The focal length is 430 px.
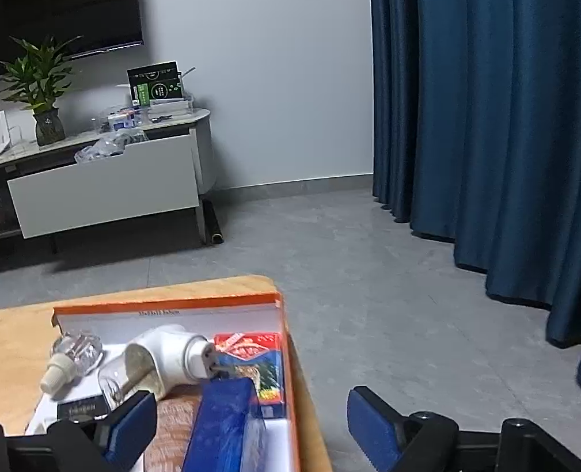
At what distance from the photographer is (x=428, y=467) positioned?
6.8cm

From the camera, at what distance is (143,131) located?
4.166ft

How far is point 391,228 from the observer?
1.568 metres

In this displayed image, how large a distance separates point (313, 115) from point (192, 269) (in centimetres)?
84.1

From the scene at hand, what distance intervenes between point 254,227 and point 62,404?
1335mm

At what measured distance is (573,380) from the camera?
31.16 inches

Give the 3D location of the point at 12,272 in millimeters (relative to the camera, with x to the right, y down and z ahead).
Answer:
(-1051, 109, 1379)

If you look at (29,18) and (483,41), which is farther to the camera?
(29,18)

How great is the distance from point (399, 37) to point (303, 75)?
45.2 centimetres

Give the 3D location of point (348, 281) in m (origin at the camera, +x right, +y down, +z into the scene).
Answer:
(0.170, 0.130, 1.239)

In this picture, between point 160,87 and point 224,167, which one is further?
point 224,167

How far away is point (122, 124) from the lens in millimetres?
1319

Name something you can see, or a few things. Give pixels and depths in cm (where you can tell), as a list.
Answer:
- orange tray (291, 408)
- brown tube (168, 446): 24.7 cm

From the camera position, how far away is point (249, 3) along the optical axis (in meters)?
1.493

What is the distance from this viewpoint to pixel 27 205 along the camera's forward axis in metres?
1.164

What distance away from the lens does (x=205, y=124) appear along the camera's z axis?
142.0 cm

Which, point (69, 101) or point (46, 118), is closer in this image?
point (46, 118)

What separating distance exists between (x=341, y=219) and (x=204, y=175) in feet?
1.872
